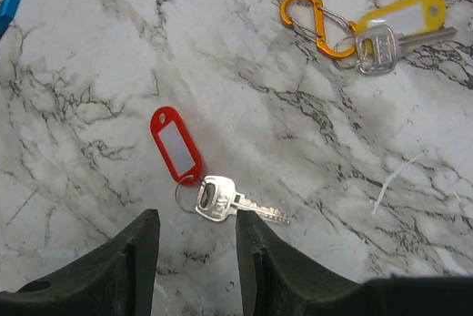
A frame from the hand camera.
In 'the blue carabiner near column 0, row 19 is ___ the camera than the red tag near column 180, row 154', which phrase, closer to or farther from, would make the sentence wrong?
Farther from.
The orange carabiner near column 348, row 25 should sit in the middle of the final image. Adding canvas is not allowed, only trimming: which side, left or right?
Left.
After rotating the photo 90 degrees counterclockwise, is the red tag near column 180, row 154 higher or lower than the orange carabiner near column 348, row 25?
Lower.
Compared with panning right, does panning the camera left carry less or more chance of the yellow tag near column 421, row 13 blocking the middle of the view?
Less.
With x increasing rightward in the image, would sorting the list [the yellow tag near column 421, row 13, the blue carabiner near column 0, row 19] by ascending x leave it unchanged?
No.
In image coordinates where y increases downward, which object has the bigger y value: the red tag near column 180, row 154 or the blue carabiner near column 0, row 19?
The red tag.
